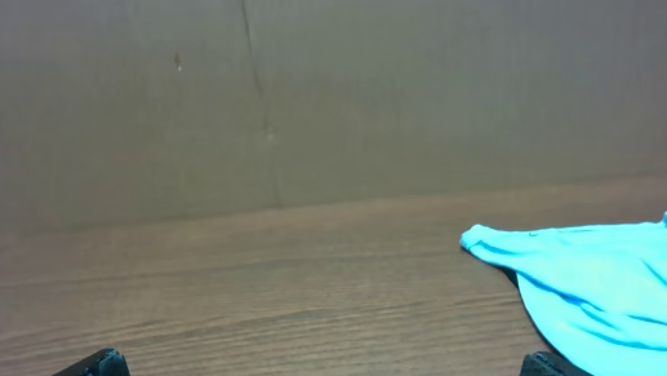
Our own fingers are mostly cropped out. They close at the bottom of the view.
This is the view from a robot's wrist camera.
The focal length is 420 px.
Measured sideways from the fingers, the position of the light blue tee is 0.265 m right.
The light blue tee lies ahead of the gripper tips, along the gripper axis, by 0.235 m.
